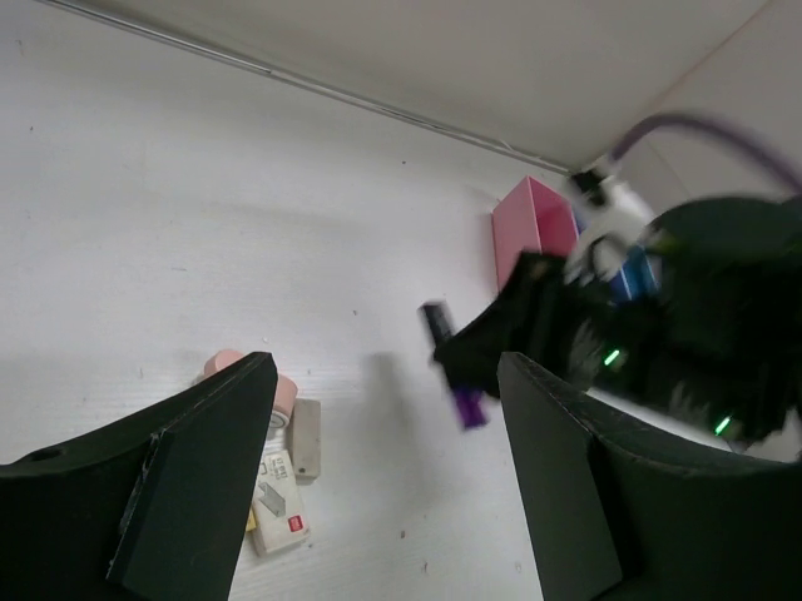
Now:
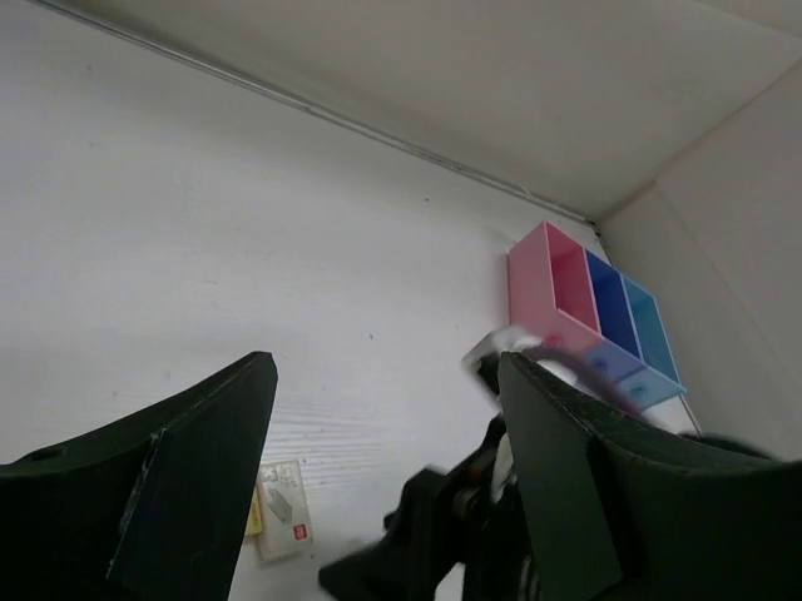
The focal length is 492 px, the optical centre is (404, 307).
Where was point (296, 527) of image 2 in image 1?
[291, 519]
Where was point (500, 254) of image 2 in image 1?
[484, 214]
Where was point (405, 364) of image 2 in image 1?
[393, 339]
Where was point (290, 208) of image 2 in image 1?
[259, 183]
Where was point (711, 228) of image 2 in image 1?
[697, 172]
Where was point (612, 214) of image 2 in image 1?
[595, 164]
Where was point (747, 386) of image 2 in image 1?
hidden
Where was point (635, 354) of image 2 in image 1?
hidden
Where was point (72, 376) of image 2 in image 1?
[35, 385]
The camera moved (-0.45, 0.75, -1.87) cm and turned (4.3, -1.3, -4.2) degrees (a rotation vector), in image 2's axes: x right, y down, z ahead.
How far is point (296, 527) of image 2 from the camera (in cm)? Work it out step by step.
Same point in image 1: (291, 519)
Lens distortion: small
Without the rotation = (291, 519) rotated by (-4.3, 1.3, 4.2) degrees = (282, 554)
Parallax in y = 554 - 527 = 27 px
Pixels from centre = 554 - 307 = 247 px
Depth = (focal length * move down - pixels from centre * move ahead) / parallax = (492 * 0.75 - 247 * (-1.87)) / 27 = (369 - (-461.89)) / 27 = 830.89 / 27 = 30.8 cm
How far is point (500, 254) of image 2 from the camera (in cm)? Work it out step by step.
Same point in image 1: (484, 214)
Lens distortion: small
Without the rotation = (484, 214) rotated by (-4.3, 1.3, 4.2) degrees = (500, 258)
Parallax in y = 258 - 254 = 4 px, too small to triangulate
Depth ≈ 66.5 cm
